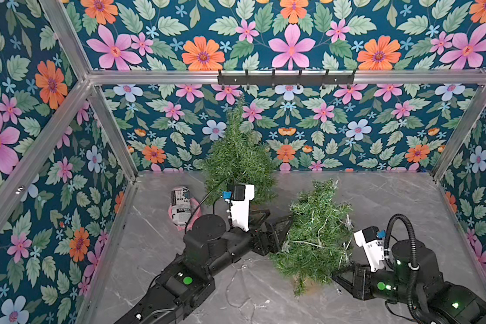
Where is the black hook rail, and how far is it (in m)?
(300, 79), 0.933 m
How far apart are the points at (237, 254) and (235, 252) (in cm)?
0.7
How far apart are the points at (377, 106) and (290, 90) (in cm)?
29.6
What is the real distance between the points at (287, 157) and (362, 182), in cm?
30.0
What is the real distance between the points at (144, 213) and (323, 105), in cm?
70.9
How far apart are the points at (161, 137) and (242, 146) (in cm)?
45.3
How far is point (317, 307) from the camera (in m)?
0.91
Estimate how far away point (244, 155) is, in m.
0.83
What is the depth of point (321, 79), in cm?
93.5
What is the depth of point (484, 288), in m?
0.99
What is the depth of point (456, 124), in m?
1.10
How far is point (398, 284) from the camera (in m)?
0.60
